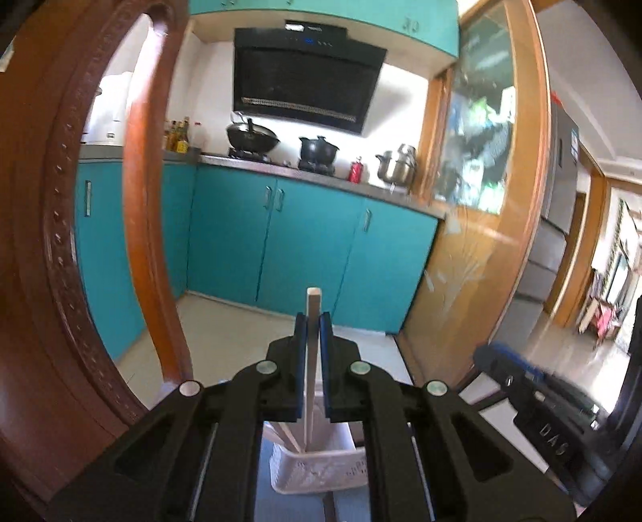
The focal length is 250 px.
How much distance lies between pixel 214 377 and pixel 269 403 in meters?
0.953

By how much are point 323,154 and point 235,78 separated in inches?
31.59

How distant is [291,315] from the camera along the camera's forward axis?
1360 mm

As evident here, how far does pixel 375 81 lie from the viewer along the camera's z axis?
1.155 meters

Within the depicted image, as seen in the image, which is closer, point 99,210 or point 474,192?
point 99,210

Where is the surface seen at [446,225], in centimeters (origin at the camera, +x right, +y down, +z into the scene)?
(71.5, -17.7, 114.6)

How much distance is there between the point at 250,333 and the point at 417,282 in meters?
0.936

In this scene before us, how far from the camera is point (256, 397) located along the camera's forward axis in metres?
0.067

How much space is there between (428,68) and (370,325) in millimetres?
1796

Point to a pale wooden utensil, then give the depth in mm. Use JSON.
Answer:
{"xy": [312, 361], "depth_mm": 125}

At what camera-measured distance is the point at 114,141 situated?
1.799 feet

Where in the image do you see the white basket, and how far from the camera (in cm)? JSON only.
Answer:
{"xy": [317, 470], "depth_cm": 18.2}

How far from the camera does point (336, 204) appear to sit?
1161mm

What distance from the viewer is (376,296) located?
1.313 metres

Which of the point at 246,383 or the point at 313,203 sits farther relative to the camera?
the point at 313,203

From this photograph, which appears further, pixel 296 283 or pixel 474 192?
pixel 296 283

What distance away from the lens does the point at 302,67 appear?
1147 millimetres

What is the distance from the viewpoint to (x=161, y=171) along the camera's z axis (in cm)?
20.1

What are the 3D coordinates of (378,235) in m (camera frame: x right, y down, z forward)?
(0.345, -0.122, 1.205)
